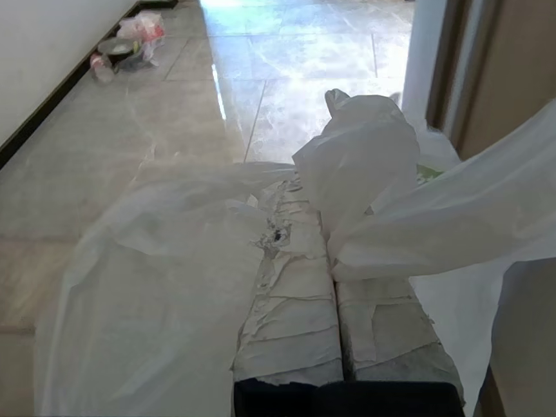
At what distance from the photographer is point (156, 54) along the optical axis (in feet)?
5.894

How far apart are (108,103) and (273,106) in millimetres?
611

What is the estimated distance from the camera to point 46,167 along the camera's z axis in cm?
127.3

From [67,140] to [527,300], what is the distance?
1.363 m

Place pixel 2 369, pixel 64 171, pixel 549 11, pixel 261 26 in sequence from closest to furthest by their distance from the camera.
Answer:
pixel 549 11 → pixel 2 369 → pixel 64 171 → pixel 261 26

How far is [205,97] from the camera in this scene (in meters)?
1.504

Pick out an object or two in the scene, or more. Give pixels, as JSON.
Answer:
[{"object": "trash bag", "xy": [387, 168]}]

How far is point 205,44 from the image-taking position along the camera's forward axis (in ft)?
5.998

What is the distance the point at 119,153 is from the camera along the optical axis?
1299mm

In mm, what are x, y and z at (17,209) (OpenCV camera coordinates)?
(-714, 4, 1146)

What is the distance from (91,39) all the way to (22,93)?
0.518 m

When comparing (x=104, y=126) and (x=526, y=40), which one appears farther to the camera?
(x=104, y=126)

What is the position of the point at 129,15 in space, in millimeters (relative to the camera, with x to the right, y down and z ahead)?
(-748, -967, 2089)

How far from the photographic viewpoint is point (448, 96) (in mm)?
440

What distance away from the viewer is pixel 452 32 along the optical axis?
418mm

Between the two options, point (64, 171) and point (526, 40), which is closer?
point (526, 40)

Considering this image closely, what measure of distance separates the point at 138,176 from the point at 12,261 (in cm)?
38.0

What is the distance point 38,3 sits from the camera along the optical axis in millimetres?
1455
